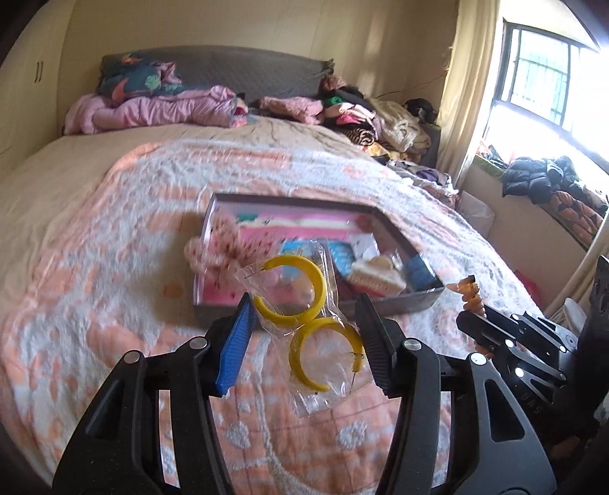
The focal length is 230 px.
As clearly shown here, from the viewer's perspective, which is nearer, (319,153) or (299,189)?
(299,189)

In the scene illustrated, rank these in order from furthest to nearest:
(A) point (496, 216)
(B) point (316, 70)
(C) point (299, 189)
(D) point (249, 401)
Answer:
(B) point (316, 70)
(A) point (496, 216)
(C) point (299, 189)
(D) point (249, 401)

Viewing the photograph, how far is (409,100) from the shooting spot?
1785 millimetres

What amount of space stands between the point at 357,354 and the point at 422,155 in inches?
79.33

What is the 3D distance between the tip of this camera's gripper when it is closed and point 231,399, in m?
0.112

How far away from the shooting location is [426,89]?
1.690 m

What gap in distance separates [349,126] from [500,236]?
1.391 metres

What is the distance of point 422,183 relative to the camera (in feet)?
4.333

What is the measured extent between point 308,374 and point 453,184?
1953 millimetres

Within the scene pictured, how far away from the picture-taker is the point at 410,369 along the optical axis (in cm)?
6.3

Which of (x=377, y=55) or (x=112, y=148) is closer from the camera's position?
(x=112, y=148)

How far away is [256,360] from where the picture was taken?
0.189m

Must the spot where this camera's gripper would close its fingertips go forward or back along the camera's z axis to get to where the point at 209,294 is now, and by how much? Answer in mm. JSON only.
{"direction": "forward", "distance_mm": 83}

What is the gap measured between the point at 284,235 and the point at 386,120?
5.580 feet

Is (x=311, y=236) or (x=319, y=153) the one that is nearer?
(x=311, y=236)

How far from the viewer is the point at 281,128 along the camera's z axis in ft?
3.990

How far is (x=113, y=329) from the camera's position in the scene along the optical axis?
0.505 feet

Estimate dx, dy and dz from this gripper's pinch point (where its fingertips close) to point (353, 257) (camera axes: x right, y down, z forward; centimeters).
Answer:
(7.4, -1.2, 21.1)

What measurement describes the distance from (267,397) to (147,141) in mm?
956

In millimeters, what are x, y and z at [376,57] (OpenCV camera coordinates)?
(773, -1973, 1841)

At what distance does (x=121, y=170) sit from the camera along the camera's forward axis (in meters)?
0.445

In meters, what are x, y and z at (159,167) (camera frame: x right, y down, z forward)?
(-0.362, -0.188, 0.485)

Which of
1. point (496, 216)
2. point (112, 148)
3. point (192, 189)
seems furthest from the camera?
point (496, 216)

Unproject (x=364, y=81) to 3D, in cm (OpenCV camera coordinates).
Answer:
(64.7, -170.6, 200.7)

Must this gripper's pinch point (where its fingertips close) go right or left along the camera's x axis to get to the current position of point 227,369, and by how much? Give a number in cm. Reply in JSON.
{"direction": "left", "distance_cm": 2.6}

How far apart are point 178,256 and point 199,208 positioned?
0.131 metres

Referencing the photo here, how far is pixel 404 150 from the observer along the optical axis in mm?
1588
